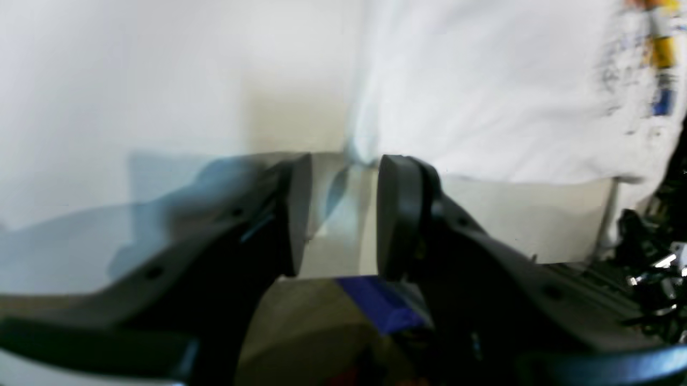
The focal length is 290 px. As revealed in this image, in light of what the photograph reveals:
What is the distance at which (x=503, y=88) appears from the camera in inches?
7.45

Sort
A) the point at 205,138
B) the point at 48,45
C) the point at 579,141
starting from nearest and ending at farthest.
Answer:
the point at 48,45, the point at 205,138, the point at 579,141

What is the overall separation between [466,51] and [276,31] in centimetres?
10.9

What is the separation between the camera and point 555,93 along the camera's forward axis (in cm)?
22.6

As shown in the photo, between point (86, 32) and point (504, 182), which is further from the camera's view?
point (504, 182)

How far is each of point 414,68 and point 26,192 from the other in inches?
6.10

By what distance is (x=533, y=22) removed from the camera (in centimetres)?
18.5

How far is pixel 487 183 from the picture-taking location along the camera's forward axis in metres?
0.215

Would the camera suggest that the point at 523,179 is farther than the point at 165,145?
Yes

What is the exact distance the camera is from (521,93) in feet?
0.662

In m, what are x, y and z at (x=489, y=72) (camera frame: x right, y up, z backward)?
(0.085, 0.076, -0.177)

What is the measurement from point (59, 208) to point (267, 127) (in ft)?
0.231

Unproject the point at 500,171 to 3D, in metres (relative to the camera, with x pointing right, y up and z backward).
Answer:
(0.113, 0.019, -0.218)

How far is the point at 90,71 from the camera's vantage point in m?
0.083

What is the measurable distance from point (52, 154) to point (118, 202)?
0.86 inches

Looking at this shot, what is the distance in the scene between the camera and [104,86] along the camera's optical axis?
0.282 feet

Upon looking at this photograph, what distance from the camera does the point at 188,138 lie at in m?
0.102

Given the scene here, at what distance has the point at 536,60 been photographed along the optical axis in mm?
199

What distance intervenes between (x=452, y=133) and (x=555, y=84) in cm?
11.6

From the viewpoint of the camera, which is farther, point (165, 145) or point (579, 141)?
point (579, 141)

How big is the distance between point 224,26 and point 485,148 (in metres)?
0.171

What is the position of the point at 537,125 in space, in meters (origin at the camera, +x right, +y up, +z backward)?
(0.147, 0.055, -0.226)

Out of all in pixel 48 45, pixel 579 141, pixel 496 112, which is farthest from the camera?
pixel 579 141
